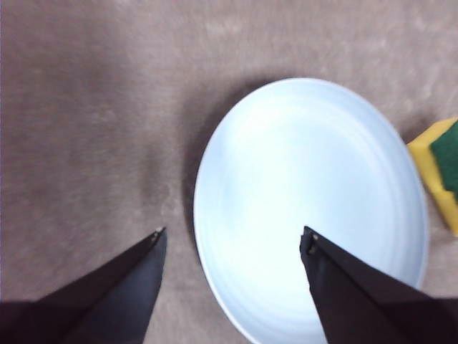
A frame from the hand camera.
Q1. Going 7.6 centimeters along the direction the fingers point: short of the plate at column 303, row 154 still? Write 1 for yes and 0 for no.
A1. 1

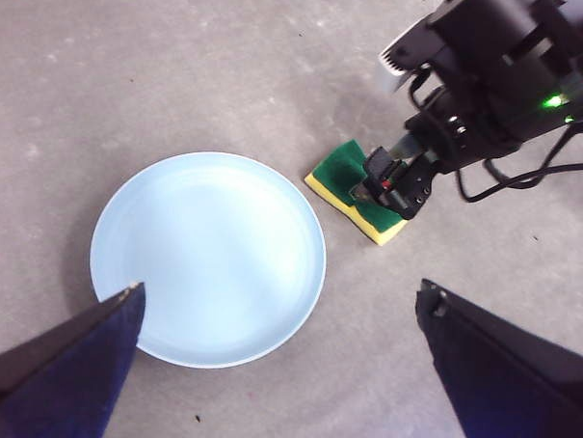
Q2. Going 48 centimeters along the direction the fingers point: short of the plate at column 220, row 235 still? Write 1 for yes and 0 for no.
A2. 0

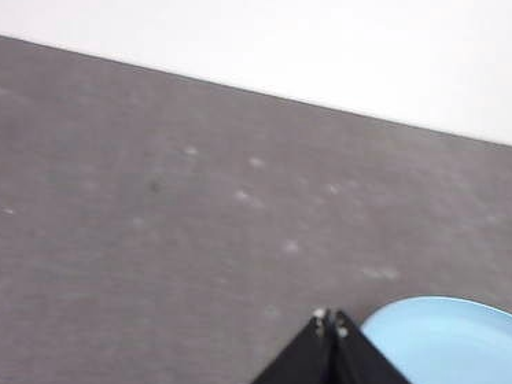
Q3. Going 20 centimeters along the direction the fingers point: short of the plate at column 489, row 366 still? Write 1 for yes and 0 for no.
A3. 1

